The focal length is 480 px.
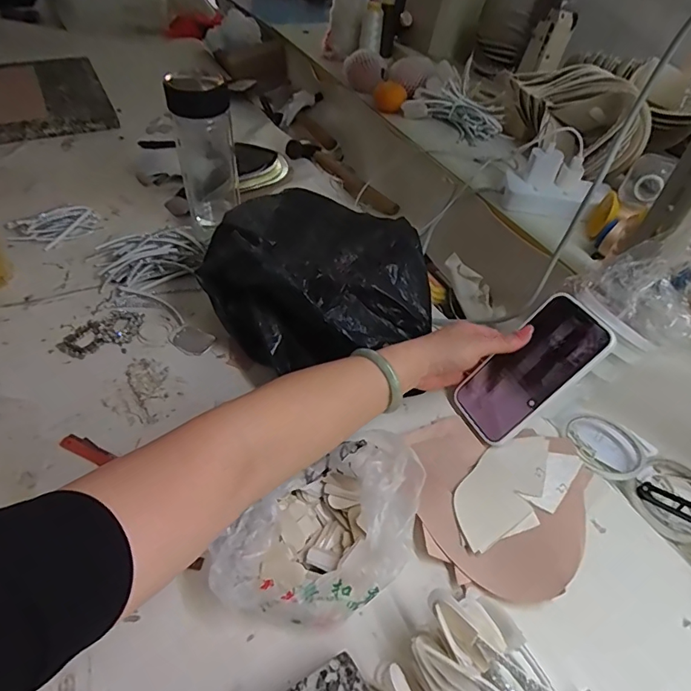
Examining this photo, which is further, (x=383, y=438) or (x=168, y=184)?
(x=168, y=184)

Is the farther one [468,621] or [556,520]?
[556,520]

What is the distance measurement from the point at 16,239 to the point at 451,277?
2.090 feet

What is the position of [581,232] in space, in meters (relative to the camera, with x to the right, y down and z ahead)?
(0.333, -0.159, 0.672)

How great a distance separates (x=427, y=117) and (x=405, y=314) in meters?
0.551

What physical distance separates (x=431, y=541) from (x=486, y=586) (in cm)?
5.7

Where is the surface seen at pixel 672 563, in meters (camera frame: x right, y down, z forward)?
(0.306, 0.204, 0.445)

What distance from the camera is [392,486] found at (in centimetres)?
41.3

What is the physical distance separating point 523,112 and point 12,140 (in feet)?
3.110

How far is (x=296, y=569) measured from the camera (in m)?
0.405

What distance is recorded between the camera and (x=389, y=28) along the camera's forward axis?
1114 mm

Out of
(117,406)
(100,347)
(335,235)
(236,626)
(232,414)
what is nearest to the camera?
(232,414)

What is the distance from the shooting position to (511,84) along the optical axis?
82.5 centimetres

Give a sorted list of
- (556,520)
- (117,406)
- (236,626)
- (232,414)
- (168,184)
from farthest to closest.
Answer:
(168,184), (117,406), (556,520), (236,626), (232,414)

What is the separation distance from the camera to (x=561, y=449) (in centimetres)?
50.4

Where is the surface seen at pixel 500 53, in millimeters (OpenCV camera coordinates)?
(342, -643, 1049)

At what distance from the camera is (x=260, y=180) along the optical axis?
0.838 metres

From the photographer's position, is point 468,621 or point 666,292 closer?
point 468,621

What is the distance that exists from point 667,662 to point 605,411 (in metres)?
0.260

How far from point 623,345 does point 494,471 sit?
17.4 centimetres

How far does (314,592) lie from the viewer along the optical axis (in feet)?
1.206

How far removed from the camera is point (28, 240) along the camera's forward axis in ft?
2.281

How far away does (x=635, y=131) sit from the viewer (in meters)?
0.685
